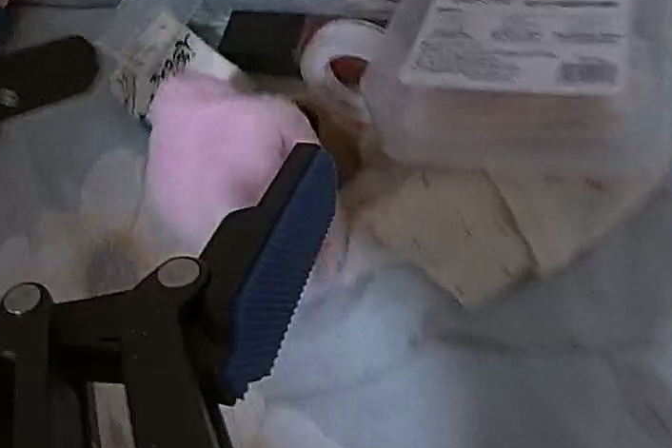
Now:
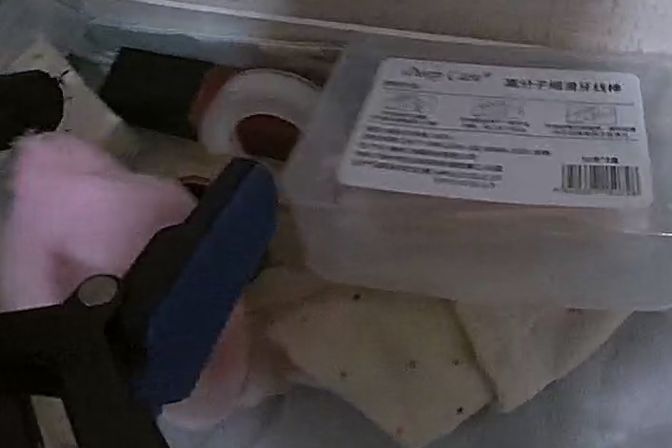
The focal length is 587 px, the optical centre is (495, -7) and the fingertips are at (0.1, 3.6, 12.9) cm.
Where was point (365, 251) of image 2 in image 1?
[424, 142]
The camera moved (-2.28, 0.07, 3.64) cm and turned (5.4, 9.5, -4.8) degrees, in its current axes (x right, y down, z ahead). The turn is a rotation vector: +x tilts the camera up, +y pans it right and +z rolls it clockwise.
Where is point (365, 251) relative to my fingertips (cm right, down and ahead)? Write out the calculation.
Match in image 1: (424, 142)
Lens distortion: too large to triangulate
Estimated depth ≈ 9.8 cm
Right of the camera ≈ -2.4 cm
Down from the camera ≈ 4.7 cm
Offset = (right, down, depth) − fingertips = (-2.4, 4.7, 9.8) − (0.1, 3.6, 12.9) = (-2.5, 1.1, -3.1) cm
Between the fingers? maybe
